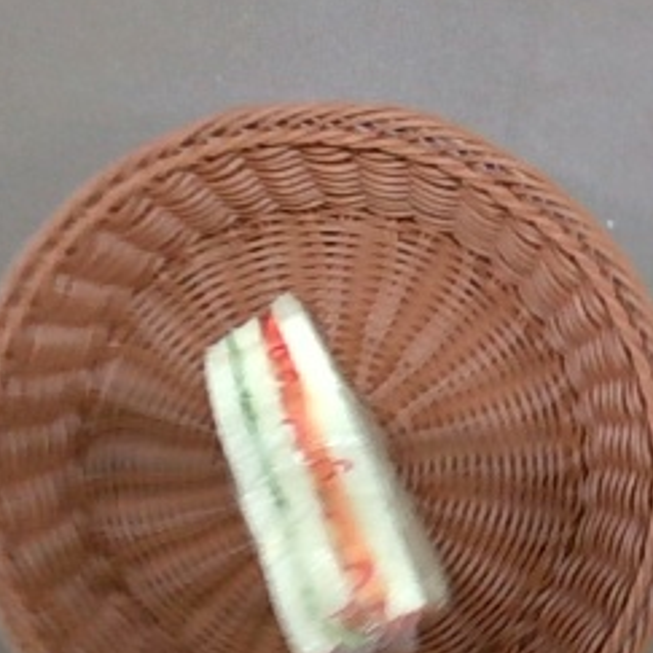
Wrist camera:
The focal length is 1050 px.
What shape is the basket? The basket is round.
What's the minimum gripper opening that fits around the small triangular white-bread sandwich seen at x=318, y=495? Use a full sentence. To grasp the small triangular white-bread sandwich seen at x=318, y=495, the gripper must open about 5.5 centimetres.
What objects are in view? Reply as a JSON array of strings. ["wicker basket", "sandwich"]
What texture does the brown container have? It has a woven, wicker-like texture.
